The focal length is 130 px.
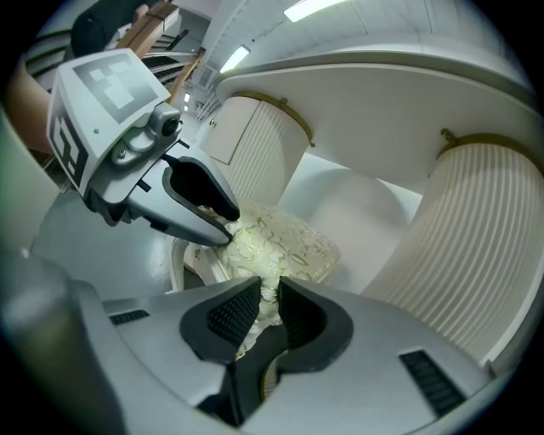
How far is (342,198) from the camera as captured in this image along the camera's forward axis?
59.0 centimetres

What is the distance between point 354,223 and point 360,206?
0.09 meters

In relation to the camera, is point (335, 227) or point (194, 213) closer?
point (194, 213)

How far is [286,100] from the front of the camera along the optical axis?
12.22 inches

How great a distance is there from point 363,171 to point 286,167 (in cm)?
37.6

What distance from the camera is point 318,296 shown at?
2.83 inches

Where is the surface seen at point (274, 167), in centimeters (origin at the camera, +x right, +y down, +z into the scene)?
(0.6, -15.8, 42.0)

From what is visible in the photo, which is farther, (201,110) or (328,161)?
(201,110)

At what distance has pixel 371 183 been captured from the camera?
50.2 centimetres

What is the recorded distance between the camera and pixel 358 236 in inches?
20.04

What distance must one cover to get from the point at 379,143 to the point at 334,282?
58.6 cm

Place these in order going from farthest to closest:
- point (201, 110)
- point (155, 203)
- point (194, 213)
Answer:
point (201, 110)
point (194, 213)
point (155, 203)

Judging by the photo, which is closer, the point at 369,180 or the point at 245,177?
the point at 245,177

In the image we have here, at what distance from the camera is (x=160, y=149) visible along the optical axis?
3.68 inches

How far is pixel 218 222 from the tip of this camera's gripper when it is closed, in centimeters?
7.1

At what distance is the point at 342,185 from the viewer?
1.979ft

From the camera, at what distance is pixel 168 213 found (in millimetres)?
90

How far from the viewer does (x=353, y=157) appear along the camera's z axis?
457 mm

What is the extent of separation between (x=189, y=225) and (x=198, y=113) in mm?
6140

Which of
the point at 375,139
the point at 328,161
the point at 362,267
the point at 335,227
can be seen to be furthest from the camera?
the point at 328,161

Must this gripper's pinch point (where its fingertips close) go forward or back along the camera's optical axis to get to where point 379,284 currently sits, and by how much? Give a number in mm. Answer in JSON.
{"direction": "forward", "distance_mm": 71}

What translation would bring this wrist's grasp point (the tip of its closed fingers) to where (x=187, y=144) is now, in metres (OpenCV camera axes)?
(-0.094, -0.136, 0.019)

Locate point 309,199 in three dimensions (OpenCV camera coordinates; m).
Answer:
(0.217, -0.087, 0.723)

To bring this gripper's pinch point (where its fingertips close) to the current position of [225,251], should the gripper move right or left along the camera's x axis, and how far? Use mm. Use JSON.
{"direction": "left", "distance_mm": 46}

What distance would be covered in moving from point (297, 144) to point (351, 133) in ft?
0.61

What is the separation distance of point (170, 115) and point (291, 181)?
80.6cm

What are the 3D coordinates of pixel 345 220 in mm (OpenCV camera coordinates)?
(349, 30, 563)
